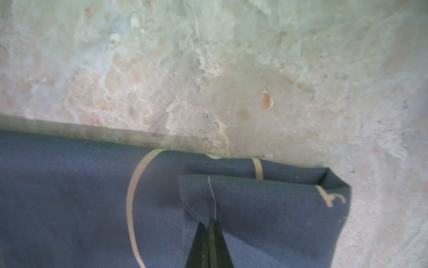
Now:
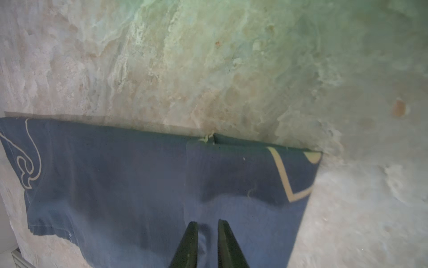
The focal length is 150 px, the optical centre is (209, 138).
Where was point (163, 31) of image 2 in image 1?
out of view
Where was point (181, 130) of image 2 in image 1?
[52, 124]
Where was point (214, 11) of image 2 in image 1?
out of view
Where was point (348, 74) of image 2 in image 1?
[225, 64]
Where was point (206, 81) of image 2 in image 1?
[78, 60]
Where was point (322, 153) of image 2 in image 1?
[211, 146]
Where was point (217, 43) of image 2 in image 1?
[87, 10]
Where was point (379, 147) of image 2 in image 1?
[255, 138]
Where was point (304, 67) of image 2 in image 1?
[186, 53]
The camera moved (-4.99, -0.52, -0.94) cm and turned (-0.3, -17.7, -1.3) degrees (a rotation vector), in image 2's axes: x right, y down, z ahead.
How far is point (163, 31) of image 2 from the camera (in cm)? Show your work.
Match in image 1: out of view, so can't triangulate
Depth by eye ≈ 14.1 cm
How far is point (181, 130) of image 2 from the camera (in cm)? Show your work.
Match in image 1: (52, 124)
Lens distortion: small
Without the rotation = (52, 124) rotated by (0.3, 17.7, 1.3) degrees = (127, 124)
Shift in x = 127 - 181 = -54 px
Pixels from centre = 127 - 209 = -82 px
Depth = (focal length × move right - pixels from centre × move ahead) / shift = (150 × (-4.99) - (-82) × (-0.94)) / (-54) = (-748.5 - 77.08) / (-54) = -825.58 / (-54) = 15.3 cm
